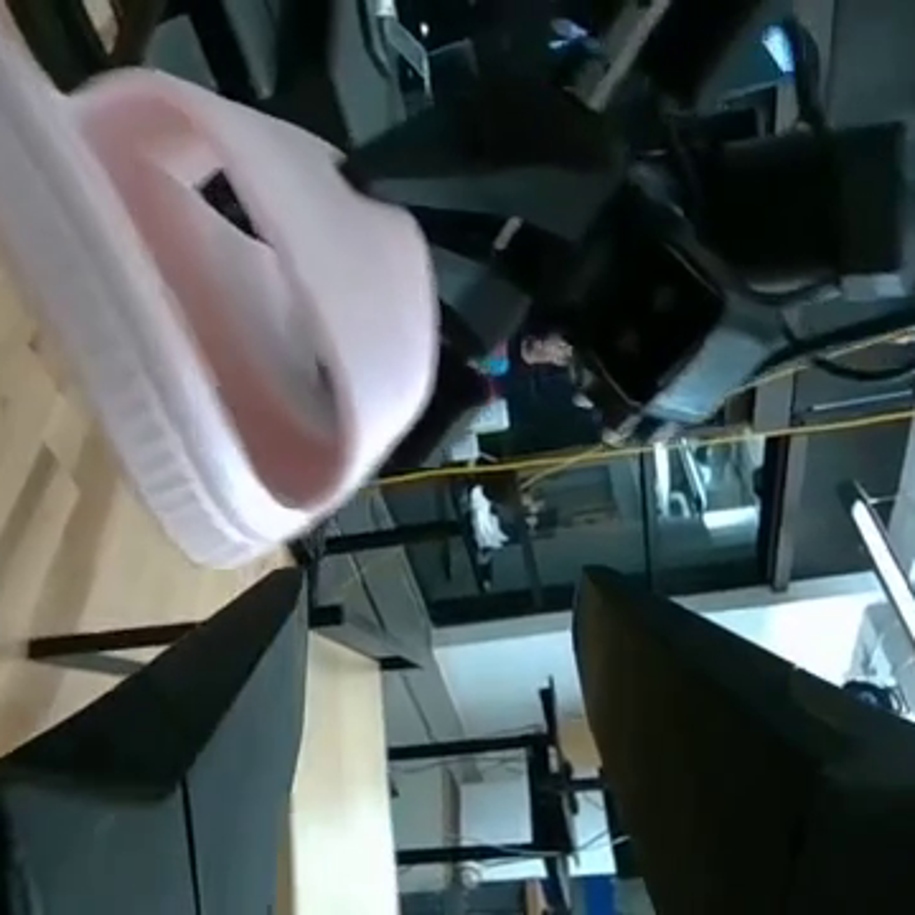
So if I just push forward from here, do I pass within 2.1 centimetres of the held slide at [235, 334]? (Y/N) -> N
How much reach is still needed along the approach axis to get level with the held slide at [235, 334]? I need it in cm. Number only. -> 9.2
